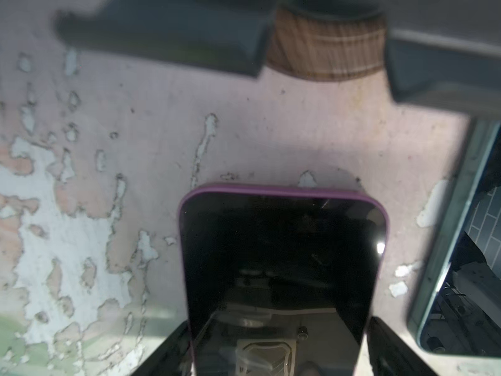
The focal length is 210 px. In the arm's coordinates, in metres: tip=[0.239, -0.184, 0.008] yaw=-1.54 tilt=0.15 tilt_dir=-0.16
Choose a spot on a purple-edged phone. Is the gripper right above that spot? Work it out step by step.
Purple-edged phone: at (280, 332)
Where the gripper would land: (278, 327)
Gap right in the image ≈ 0.001 m
Gap up in the image ≈ 0.006 m (measured parallel to the ground, though from here the point appears below the landing spot)
Image right, in the arm's axes = (cos(yaw), sin(yaw)) = (cos(-1.54), sin(-1.54)) = (0.031, -1.000)
Image up, in the arm's axes = (-sin(yaw), cos(yaw)) = (1.000, 0.031)
Move = gap right × image right + gap up × image up = 0.001 × (0.031, -1.000) + 0.006 × (1.000, 0.031) = (0.006, -0.001) m
Target = tip + move = (0.239, -0.184) + (0.006, -0.001) = (0.245, -0.185) m
Length of the move = √(0.006² + (-0.001)²) = 0.006 m
Lined up (within 0.02 m)? 0.006 < 0.02, so yes
